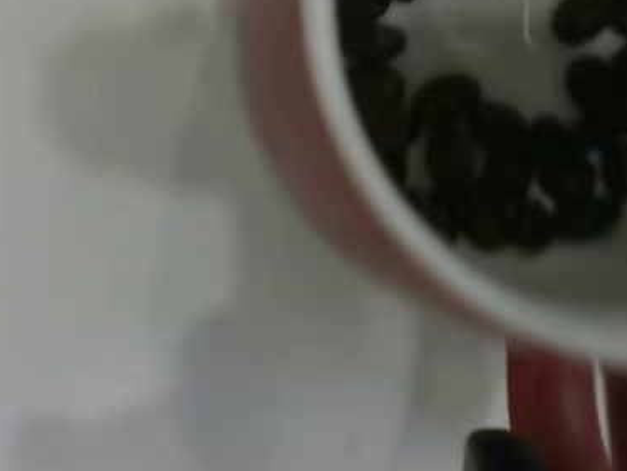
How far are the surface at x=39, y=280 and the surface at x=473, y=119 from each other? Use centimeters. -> ~9.4 cm
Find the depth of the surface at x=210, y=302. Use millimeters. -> Looks like 214 mm.
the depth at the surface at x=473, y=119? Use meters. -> It's about 0.201 m away.
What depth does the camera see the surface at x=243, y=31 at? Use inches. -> I'd estimate 8.1 in.
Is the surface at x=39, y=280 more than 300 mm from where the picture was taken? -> No
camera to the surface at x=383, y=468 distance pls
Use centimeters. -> About 22.0 cm.
